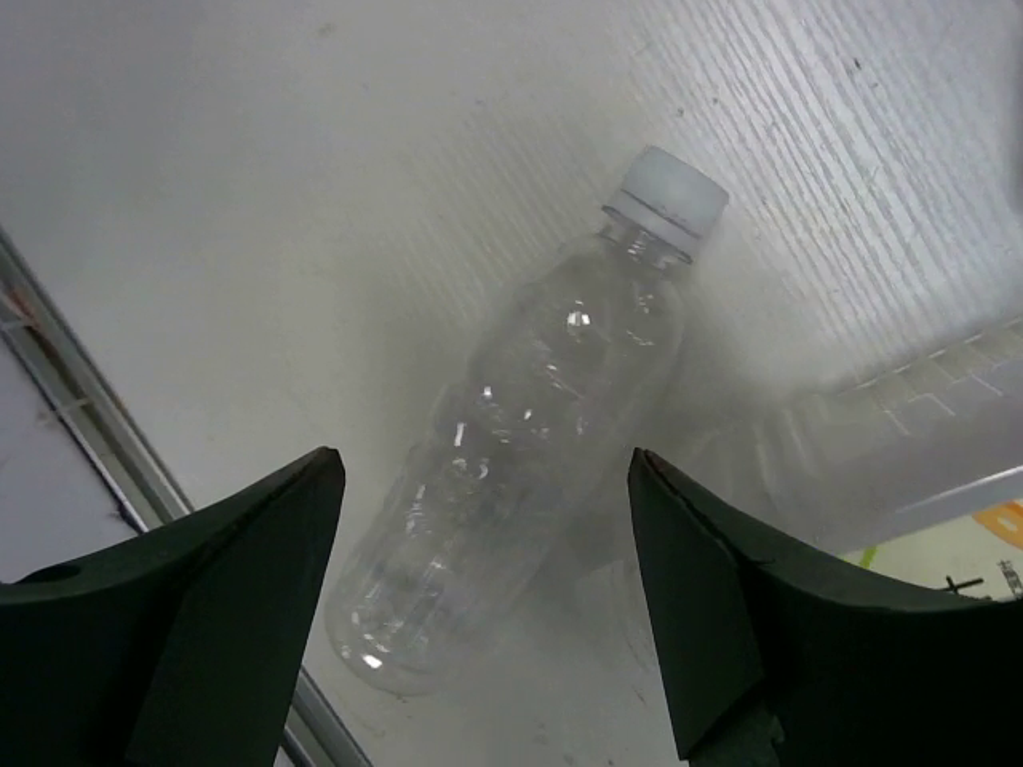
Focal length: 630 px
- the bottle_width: 6.9 centimetres
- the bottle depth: 24.3 centimetres
